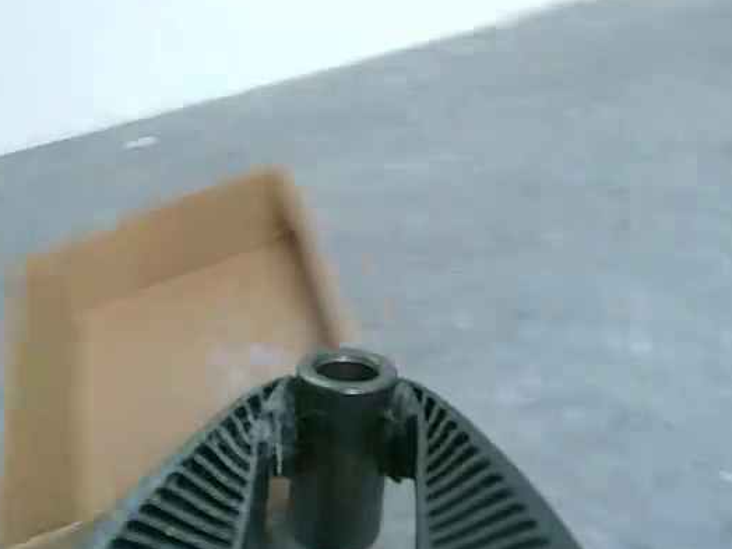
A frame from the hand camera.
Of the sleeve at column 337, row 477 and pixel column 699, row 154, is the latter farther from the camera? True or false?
true
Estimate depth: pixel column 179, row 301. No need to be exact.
That's 35 centimeters.
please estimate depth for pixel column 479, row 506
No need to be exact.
Pixel column 479, row 506 sits about 9 centimeters away.
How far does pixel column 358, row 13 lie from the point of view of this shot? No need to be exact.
Pixel column 358, row 13 sits about 43 centimeters away.
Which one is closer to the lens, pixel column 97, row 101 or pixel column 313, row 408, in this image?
Pixel column 313, row 408 is in front.
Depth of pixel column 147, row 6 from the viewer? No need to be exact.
The depth is 42 centimeters.
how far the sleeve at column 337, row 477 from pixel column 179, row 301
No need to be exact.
~25 centimeters
